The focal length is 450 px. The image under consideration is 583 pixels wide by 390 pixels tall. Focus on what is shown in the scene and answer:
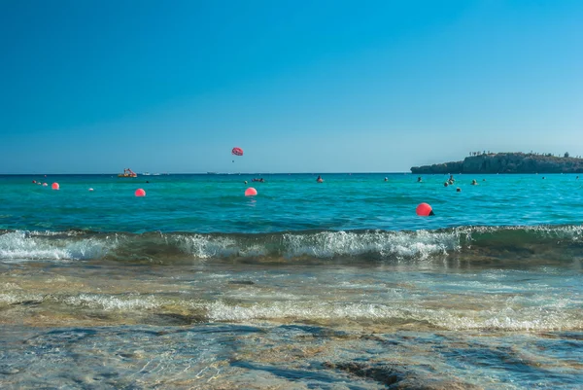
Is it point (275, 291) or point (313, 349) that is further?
point (275, 291)

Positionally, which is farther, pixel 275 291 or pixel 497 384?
pixel 275 291

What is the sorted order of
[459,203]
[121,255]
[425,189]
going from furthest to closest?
[425,189]
[459,203]
[121,255]

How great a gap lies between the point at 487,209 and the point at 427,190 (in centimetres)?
2261

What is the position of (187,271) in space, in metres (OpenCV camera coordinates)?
(-2.37, 1.74, 10.30)

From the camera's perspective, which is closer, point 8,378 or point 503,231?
point 8,378

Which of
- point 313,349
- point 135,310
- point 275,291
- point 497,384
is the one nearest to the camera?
point 497,384

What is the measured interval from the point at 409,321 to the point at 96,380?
3885 mm

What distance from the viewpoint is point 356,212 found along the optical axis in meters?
22.3

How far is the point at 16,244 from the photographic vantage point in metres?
13.6

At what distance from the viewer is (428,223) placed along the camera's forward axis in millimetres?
18219

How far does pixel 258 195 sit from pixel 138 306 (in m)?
31.5

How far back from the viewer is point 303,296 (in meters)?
7.54

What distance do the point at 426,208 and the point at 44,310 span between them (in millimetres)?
17820

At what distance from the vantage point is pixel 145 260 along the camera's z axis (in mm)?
12469

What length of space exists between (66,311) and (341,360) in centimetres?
422

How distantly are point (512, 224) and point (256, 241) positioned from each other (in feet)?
35.0

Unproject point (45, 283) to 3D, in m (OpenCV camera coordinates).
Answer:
(-4.59, 1.65, 8.46)

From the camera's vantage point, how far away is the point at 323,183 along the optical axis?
239 feet

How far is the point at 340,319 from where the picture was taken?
19.6 feet

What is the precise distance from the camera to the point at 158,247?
44.6 ft

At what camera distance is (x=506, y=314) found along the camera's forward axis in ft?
20.4

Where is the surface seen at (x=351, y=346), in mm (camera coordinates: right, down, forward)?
(578, 1466, 4395)
